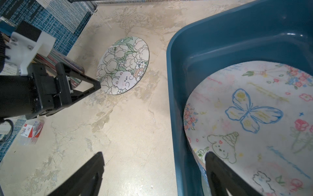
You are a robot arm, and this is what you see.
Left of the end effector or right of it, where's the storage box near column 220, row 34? right
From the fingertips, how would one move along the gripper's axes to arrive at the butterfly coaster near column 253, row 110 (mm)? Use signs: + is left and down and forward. (-141, -2, 71)
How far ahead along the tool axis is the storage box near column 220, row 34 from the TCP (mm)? 179
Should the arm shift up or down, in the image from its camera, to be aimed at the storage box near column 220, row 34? up
